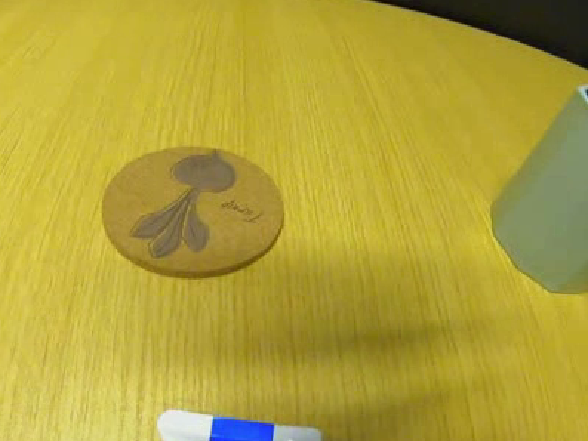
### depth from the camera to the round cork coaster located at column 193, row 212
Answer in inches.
About 8.1 in

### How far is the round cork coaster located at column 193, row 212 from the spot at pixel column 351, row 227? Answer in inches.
About 2.9 in

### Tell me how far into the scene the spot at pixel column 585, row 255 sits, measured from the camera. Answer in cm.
About 20.0 cm

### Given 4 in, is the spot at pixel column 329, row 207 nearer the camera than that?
No

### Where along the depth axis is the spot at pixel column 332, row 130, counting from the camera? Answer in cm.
About 28.6 cm

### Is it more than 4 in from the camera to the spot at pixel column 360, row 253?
Yes

